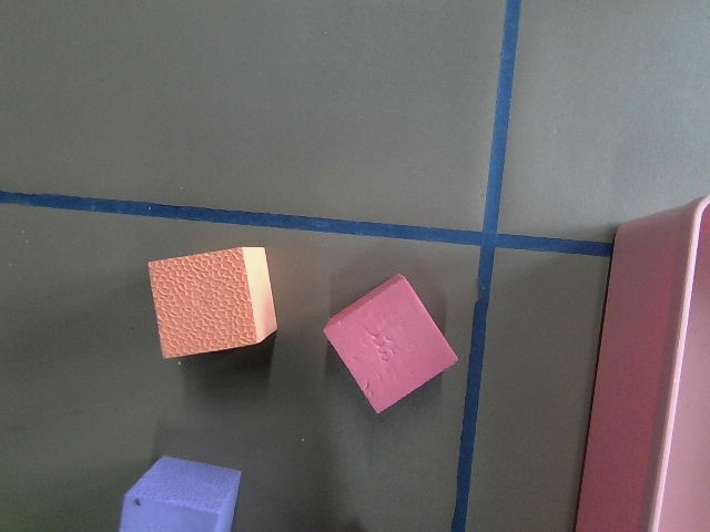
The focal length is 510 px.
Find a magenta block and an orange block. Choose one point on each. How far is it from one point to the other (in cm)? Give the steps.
Magenta block: pixel (389, 341), depth ≈ 31.3 cm
Orange block: pixel (211, 302), depth ≈ 31.1 cm
Offset across the image ≈ 11.1 cm
Depth offset = 31.3 − 31.1 = 0.2 cm
Straight-line distance = √(offset across the image² + depth offset²) = √(11.1² + 0.2²) = 11.1 cm
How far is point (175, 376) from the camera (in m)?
0.375
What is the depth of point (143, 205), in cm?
37.1
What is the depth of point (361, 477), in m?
0.374
